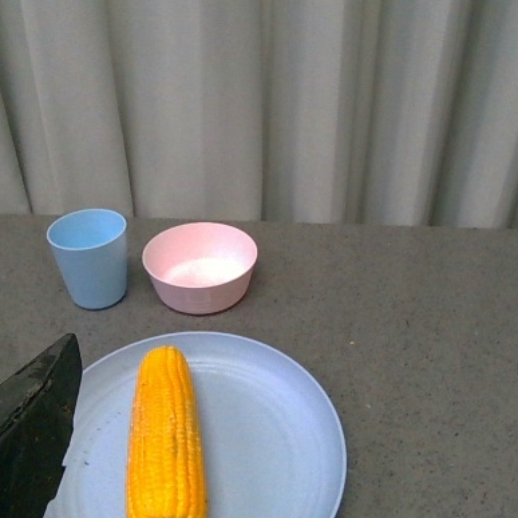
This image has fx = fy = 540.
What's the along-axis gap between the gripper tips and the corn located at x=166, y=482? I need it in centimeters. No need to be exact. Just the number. 13
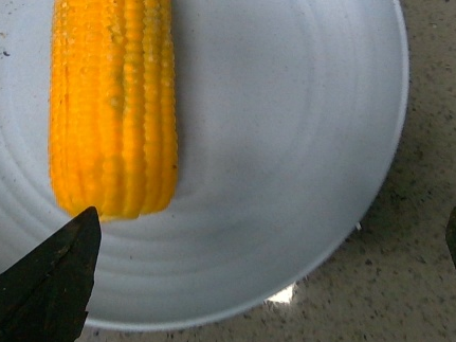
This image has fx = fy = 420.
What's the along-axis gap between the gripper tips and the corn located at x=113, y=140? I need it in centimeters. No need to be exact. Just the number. 5
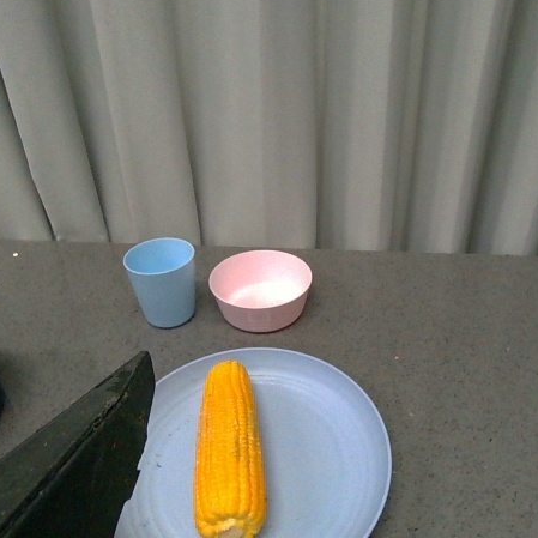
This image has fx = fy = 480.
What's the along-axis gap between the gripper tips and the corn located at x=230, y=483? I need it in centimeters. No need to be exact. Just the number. 13
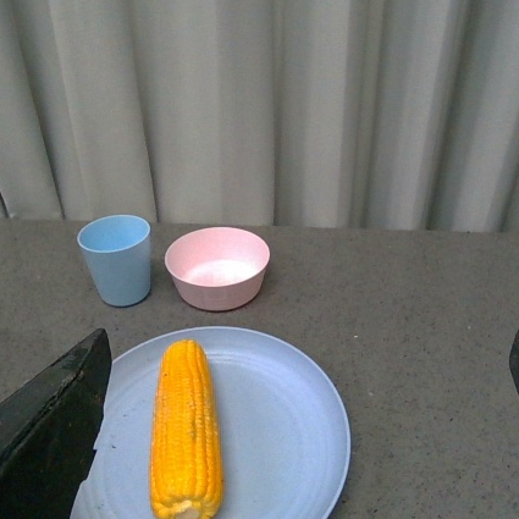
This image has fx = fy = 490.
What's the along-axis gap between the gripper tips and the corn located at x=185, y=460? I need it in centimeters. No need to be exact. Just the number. 13
